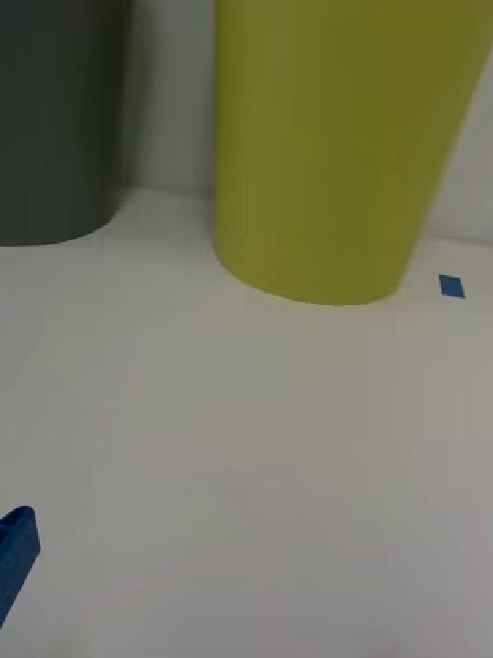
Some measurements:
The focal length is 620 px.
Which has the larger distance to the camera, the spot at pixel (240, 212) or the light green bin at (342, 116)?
The more distant is the spot at pixel (240, 212).
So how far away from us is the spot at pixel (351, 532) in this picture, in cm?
The camera is 27.9 centimeters from the spot at pixel (351, 532).
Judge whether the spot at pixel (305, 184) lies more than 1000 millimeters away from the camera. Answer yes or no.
no
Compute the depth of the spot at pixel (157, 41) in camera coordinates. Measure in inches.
About 21.5 inches.
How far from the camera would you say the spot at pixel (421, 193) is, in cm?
Looks like 42.8 centimeters.
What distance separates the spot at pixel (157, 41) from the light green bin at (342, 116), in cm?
That's roughly 24.7 centimeters.
